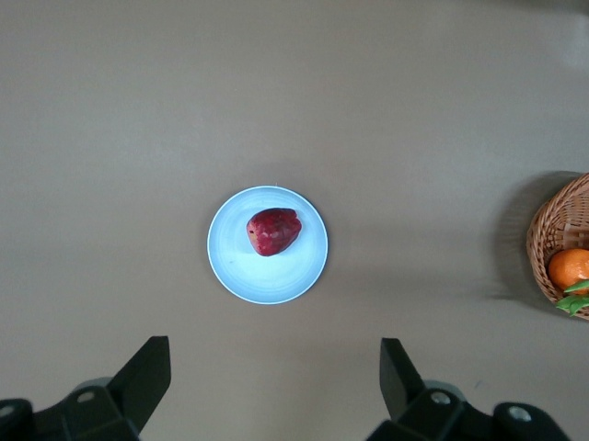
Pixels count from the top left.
Ignore everything else; how wide is the apple? No need to be exact. Say it as you would aloud. Answer: nine centimetres
At what distance from the camera does the apple appear? No need to be exact. Say it as you would aloud. Answer: fifty-two centimetres
